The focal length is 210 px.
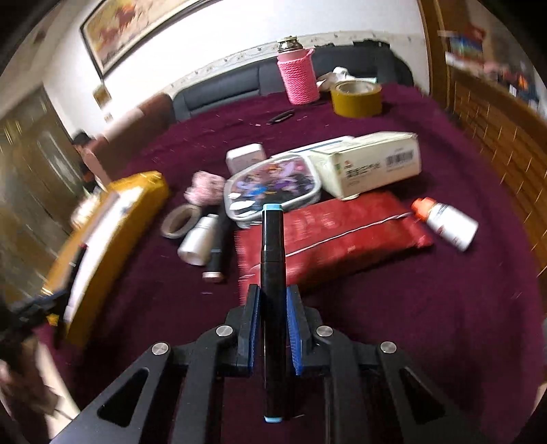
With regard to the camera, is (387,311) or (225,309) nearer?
(387,311)

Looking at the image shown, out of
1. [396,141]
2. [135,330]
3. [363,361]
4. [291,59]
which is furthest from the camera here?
[291,59]

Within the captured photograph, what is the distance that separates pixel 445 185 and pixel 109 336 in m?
0.47

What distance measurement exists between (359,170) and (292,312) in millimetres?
150

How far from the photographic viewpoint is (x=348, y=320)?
145mm

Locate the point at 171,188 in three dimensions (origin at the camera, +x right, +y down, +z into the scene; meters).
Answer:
(-0.190, -0.091, 0.363)

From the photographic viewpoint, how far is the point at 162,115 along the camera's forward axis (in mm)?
1467

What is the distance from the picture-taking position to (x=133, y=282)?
23.7 centimetres

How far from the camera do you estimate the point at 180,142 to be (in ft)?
1.75

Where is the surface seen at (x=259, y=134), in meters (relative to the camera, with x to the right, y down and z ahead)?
(-0.023, -0.208, 0.394)

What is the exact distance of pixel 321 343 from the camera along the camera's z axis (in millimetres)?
72

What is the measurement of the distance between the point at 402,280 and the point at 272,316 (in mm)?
117

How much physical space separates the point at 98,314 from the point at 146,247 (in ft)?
0.45

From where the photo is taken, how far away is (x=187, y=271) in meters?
0.22

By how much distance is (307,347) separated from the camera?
70mm

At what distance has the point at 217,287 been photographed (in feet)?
0.65

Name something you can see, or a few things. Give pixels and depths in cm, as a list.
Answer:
- red packet (342, 236): 16.7 cm
- blue-capped marker (272, 273): 12.1 cm
- bench (427, 307): 12.6 cm

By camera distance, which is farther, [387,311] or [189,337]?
[189,337]
